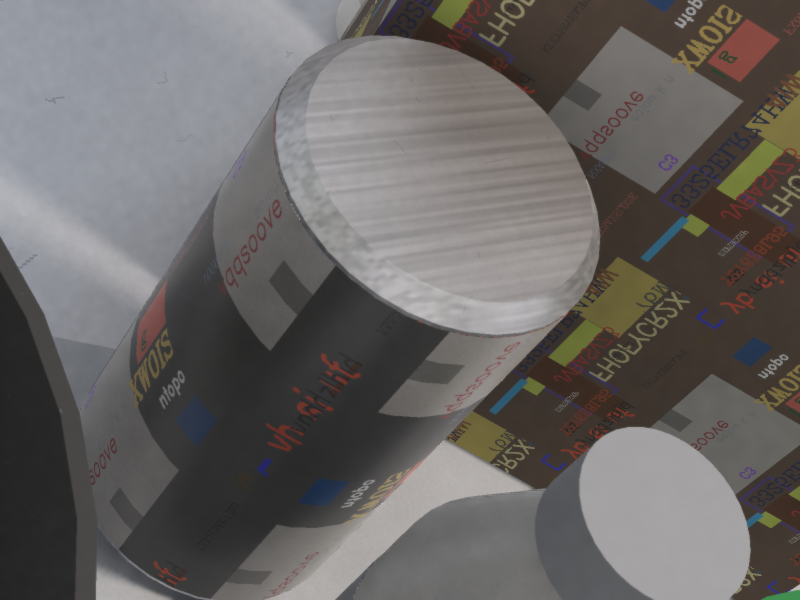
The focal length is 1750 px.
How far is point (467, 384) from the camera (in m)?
0.317
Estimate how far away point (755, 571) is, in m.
0.444
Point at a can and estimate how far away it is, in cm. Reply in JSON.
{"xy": [334, 315], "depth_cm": 30.2}
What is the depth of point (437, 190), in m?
0.308
